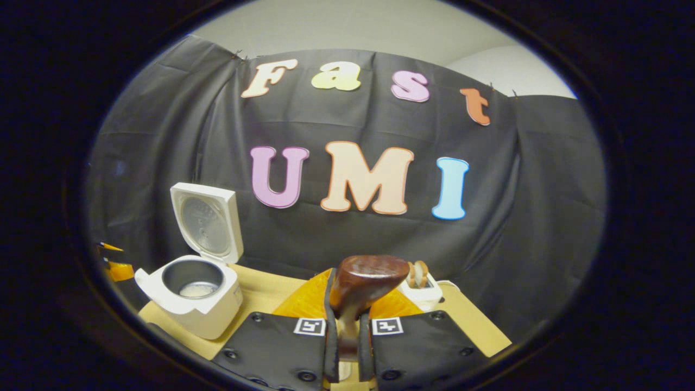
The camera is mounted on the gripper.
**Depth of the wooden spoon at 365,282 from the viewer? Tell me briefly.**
Somewhere near 6.5 cm.

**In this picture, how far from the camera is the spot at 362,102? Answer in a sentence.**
The camera is 64.6 cm from the spot at 362,102.

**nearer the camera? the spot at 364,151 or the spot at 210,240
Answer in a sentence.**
The closer one is the spot at 210,240.

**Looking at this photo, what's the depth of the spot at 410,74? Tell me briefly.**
Roughly 63.2 cm.

